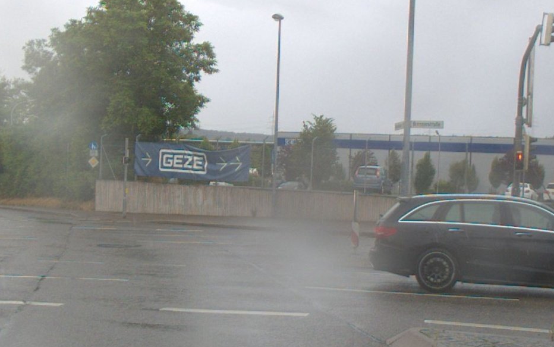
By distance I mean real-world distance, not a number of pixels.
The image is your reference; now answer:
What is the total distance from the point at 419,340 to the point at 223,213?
3266 centimetres

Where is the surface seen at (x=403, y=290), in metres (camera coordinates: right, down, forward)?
(1.89, 1.67, 14.56)

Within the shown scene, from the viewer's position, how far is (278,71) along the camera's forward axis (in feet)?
129

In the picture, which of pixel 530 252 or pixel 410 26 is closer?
pixel 530 252

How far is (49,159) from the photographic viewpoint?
62806 mm

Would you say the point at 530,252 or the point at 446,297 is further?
the point at 530,252

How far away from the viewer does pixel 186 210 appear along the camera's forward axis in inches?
1686

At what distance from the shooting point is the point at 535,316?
12.1m

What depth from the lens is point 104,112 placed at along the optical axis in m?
51.4

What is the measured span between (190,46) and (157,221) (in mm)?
15840

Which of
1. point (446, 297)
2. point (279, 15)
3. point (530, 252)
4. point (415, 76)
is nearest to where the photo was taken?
point (446, 297)

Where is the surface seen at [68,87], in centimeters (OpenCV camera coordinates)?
(-1235, -488, 5619)

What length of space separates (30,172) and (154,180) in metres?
22.6

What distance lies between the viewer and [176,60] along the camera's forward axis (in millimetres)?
49445

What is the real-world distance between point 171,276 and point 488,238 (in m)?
5.11

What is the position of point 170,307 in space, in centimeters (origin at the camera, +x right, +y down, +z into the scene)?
(-131, 157, 1176)

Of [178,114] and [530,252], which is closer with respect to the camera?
[530,252]

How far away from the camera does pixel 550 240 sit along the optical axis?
1457 centimetres

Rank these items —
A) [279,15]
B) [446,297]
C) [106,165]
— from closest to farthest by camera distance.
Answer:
[446,297] < [279,15] < [106,165]

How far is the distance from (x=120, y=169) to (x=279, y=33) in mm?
12934

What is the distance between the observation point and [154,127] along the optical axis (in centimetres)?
4854

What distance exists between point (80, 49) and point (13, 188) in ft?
84.8

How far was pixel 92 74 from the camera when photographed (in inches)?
2008
